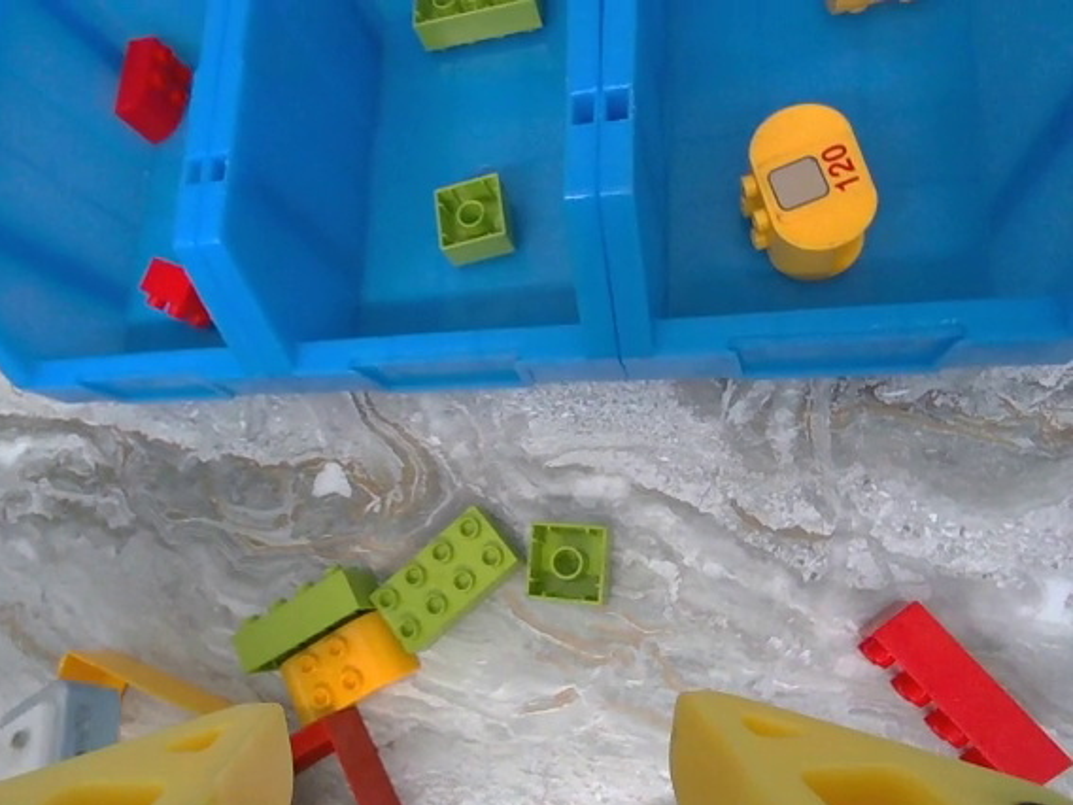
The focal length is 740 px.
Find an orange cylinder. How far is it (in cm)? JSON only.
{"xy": [809, 189], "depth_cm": 28.4}
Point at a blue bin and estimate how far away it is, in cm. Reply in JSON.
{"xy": [414, 348], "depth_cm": 30.4}
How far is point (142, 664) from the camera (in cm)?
38.1
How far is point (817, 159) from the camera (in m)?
0.285
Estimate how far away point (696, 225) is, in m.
0.330
